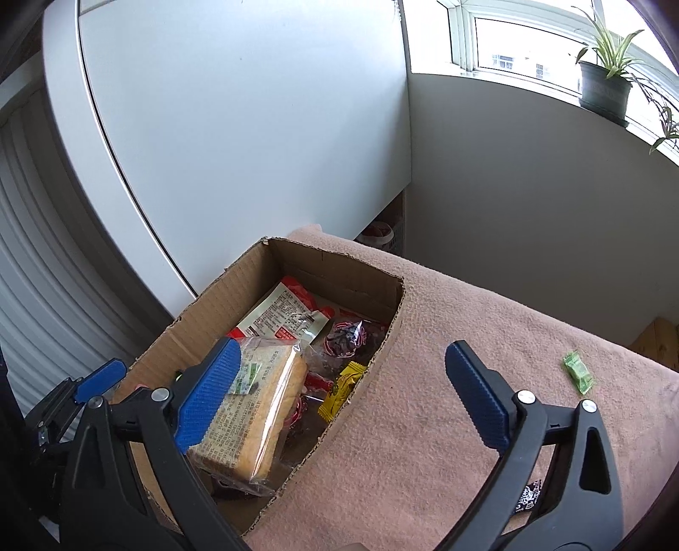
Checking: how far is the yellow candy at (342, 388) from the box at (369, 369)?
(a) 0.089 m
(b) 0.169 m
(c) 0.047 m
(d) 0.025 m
(d)
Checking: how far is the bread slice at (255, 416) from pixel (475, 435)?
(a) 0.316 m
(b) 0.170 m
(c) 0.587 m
(b)
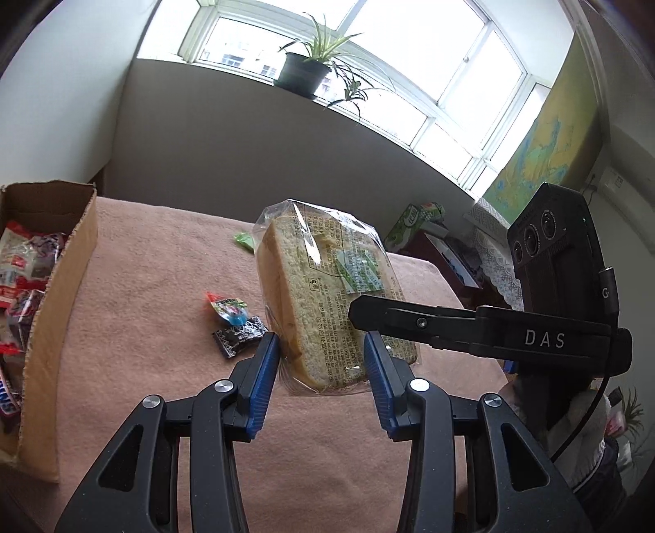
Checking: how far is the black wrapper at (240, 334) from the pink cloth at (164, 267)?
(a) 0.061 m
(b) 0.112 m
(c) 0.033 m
(b)
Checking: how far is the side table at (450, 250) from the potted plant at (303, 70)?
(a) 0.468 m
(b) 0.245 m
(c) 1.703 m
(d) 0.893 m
(d)
